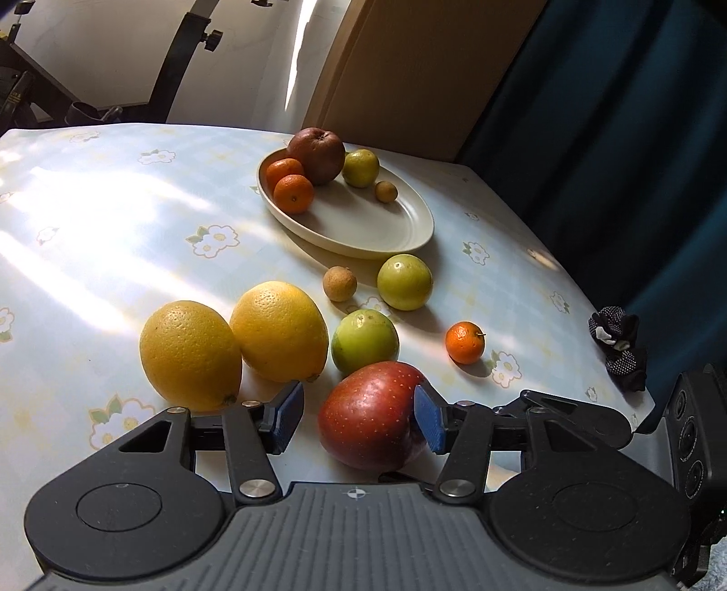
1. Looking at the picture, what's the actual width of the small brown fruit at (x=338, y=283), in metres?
0.026m
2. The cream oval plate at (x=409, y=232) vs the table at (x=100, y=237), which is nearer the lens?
the table
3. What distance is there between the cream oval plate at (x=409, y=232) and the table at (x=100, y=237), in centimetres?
30.9cm
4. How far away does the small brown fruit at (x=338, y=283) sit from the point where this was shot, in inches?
10.1in
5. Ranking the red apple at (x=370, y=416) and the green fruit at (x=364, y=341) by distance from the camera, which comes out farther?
the green fruit
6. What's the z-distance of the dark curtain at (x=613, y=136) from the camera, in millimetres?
424mm
